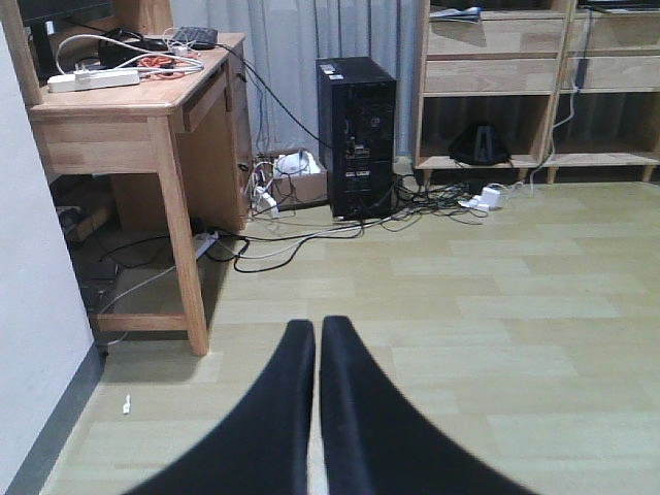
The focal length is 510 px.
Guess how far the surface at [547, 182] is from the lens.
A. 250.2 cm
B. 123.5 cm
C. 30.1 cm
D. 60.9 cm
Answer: A
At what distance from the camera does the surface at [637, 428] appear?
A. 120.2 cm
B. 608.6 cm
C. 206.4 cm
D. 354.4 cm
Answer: A
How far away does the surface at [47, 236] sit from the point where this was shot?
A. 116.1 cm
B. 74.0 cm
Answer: A
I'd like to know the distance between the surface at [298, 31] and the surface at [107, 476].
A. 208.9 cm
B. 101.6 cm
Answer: A
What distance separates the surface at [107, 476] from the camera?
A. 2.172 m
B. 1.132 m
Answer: B
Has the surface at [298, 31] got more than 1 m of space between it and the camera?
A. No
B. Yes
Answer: B
